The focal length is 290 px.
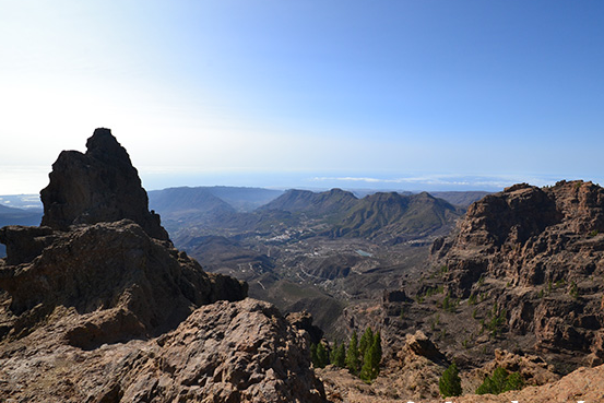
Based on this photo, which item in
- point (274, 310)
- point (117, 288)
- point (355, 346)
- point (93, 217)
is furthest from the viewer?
point (355, 346)

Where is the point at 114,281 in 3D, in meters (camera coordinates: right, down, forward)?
(-18.43, 7.87, 28.78)

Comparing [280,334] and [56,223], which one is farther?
[56,223]

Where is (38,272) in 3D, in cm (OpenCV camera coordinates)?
(-2595, 704, 2900)

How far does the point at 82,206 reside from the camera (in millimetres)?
54963

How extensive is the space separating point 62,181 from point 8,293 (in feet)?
107

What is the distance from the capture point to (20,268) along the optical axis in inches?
1206

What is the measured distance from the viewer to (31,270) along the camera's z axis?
29.0 metres

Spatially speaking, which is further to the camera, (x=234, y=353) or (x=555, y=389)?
(x=555, y=389)

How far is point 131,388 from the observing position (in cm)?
1349

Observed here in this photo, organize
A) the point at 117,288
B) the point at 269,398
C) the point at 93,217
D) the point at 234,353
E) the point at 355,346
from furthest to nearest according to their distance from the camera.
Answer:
the point at 355,346, the point at 93,217, the point at 117,288, the point at 234,353, the point at 269,398

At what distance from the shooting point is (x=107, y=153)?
6754 centimetres

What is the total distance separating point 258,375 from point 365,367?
4596 cm

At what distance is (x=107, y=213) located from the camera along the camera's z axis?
5413cm

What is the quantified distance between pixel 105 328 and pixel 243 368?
1540 cm

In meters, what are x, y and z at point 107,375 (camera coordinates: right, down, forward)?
(-10.28, 9.21, 15.49)

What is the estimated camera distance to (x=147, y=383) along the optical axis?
44.0 feet

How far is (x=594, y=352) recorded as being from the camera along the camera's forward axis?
73584mm

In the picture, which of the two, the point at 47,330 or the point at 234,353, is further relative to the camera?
the point at 47,330

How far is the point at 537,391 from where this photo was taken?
20.5 meters

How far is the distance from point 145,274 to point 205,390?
22456mm

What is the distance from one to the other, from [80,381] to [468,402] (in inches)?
972

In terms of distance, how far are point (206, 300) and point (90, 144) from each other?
51762 millimetres
